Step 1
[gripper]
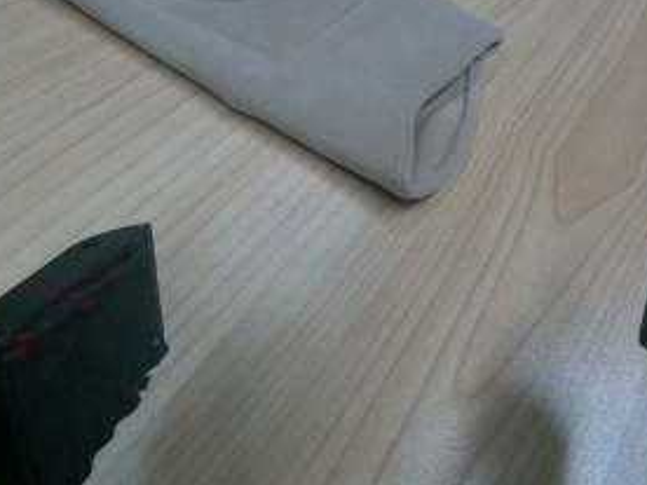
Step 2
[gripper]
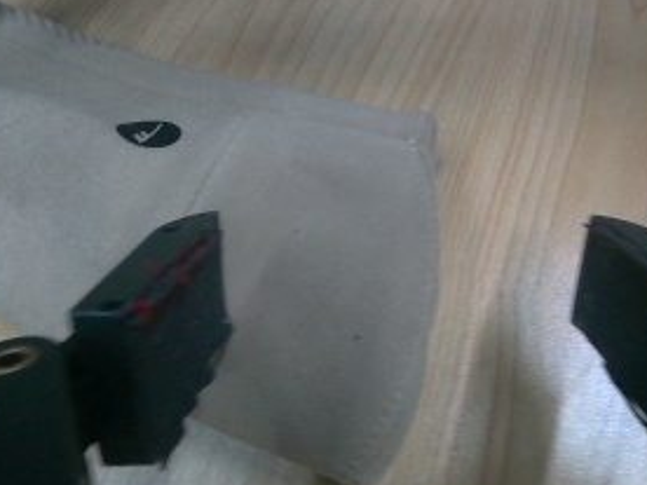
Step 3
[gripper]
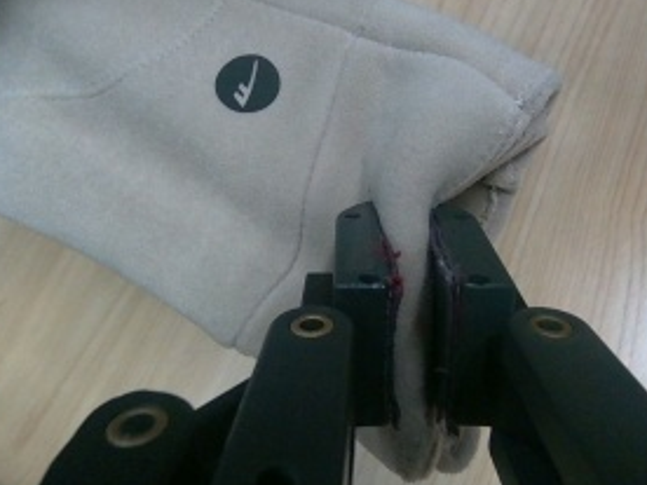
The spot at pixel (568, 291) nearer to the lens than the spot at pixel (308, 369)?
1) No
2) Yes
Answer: 1) No
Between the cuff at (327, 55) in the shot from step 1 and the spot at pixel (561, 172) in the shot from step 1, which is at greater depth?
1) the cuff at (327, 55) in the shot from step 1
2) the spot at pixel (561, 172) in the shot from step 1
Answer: 1) the cuff at (327, 55) in the shot from step 1
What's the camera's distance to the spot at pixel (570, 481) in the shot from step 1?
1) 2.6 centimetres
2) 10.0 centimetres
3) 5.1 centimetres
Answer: 2) 10.0 centimetres
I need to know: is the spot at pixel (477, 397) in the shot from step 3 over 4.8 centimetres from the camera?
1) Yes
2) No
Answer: 1) Yes
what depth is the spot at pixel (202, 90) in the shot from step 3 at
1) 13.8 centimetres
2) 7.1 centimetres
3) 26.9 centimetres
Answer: 1) 13.8 centimetres
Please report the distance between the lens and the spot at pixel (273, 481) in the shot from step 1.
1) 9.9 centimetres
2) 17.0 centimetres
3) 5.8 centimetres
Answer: 1) 9.9 centimetres
